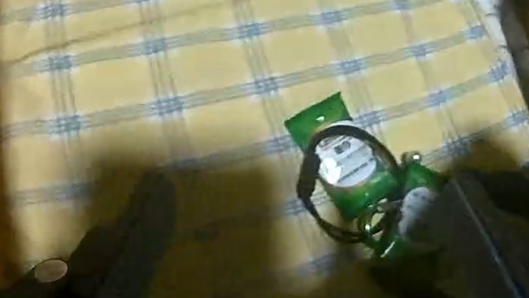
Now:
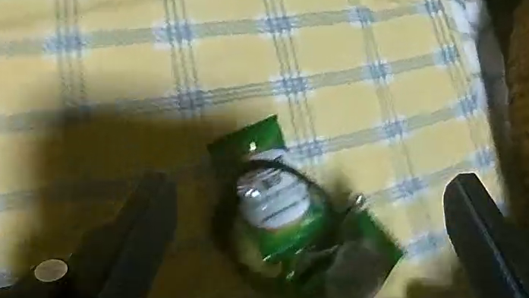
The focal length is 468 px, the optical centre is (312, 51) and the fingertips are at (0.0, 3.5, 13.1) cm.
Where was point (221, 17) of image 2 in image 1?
[283, 14]
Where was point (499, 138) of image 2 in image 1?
out of view
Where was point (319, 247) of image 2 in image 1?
[387, 201]
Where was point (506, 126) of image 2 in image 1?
out of view
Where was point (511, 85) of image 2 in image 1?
out of view
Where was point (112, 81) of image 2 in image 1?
[197, 75]
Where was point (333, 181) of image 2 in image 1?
[393, 144]
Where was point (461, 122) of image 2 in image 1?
[495, 87]
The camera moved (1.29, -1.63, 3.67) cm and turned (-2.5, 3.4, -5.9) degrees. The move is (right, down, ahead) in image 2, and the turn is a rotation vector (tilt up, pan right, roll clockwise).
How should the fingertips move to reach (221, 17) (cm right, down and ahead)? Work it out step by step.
Same point in image 1: (283, 14)
Lens distortion: small
With the camera's turn undone = (283, 14) rotated by (2.5, -3.4, 5.9) degrees = (260, -11)
Disparity in x = 260 − 221 = 39 px
Pixels from centre = 260 − 312 = -52 px
Depth = (focal length × move right − pixels from centre × move ahead) / disparity = (468 × 1.29 − (-52) × 3.67) / 39 = (603.72 − (-190.84)) / 39 = 794.56 / 39 = 20.4 cm
Right of the camera = (x − centre x) × depth / focal length = (221 − 312) × 20.4 / 468 = -4.0 cm
Down from the camera = (y − centre y) × depth / focal length = (17 − 51) × 20.4 / 468 = -1.5 cm
From the fingertips = (right, down, depth) − fingertips = (-4.0, -1.5, 20.4) − (0.0, 3.5, 13.1) = (-4.0, -5.0, 7.3) cm
If I closed now, would that point be between the fingertips? no
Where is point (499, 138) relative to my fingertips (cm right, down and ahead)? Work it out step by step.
Same point in image 1: out of view, so can't triangulate
Depth by eye ≈ 23.3 cm
Right of the camera ≈ 10.0 cm
Down from the camera ≈ 4.7 cm
From the fingertips = (right, down, depth) − fingertips = (10.0, 4.7, 23.3) − (0.0, 3.5, 13.1) = (10.0, 1.2, 10.2) cm
If I closed now, would that point be between the fingertips? no
